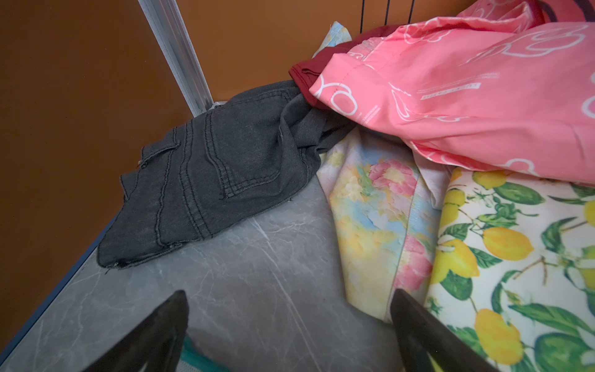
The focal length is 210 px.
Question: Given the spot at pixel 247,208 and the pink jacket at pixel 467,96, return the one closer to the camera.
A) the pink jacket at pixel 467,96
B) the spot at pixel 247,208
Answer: A) the pink jacket at pixel 467,96

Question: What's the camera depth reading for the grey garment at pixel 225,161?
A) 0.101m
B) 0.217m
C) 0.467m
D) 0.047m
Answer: B) 0.217m

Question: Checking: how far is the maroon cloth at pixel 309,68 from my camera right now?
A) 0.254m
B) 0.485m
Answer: A) 0.254m

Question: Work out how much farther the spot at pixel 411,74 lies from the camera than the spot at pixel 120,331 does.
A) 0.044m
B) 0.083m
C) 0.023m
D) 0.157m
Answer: A) 0.044m

